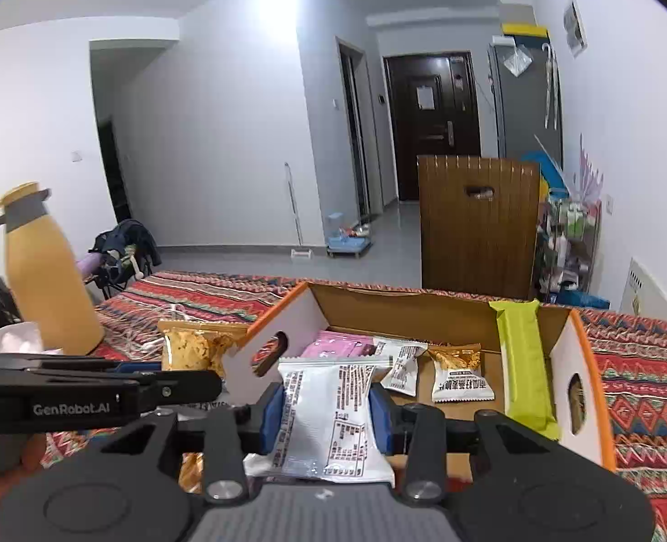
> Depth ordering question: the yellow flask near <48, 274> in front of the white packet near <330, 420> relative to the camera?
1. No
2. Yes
1
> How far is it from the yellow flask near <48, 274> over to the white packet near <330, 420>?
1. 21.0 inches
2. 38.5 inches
1
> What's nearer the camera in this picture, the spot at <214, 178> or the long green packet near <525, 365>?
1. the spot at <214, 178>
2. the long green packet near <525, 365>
2
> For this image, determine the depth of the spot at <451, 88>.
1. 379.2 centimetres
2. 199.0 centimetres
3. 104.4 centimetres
1
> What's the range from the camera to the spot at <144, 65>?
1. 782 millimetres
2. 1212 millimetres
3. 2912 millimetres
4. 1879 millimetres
3
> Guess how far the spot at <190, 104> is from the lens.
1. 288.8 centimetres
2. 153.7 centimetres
1
